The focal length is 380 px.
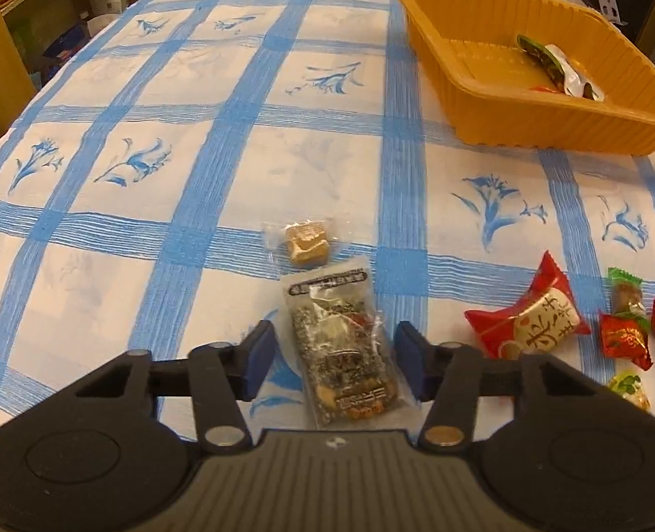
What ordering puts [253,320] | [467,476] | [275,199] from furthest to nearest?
[275,199]
[253,320]
[467,476]

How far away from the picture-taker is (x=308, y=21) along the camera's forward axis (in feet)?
1.071

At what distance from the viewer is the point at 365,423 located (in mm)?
145

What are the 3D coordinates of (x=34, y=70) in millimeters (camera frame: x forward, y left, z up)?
(754, 897, 564)

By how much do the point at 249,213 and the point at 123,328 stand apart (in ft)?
0.314

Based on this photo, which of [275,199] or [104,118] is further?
[104,118]

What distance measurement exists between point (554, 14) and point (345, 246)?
1.177 ft

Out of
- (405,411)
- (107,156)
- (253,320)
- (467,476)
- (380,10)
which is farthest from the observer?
(380,10)

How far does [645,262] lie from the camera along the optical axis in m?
0.195

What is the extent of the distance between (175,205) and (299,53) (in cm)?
18.3

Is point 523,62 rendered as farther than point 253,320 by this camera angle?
Yes

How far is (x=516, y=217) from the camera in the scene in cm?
21.1

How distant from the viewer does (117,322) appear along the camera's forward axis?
17.8 cm

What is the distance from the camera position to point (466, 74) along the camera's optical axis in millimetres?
175

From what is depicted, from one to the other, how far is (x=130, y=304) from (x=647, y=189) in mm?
390

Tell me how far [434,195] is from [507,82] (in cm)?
16.8

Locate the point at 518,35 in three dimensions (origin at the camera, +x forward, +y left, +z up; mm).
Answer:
(299, -199, 236)

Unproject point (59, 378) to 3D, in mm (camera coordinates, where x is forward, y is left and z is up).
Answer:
(160, 146, -65)

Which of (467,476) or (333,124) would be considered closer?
(467,476)

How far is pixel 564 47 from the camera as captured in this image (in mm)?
309

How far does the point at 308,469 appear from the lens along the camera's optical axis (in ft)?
0.180

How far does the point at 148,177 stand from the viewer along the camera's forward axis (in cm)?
22.4

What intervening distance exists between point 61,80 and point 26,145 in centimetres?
10.6
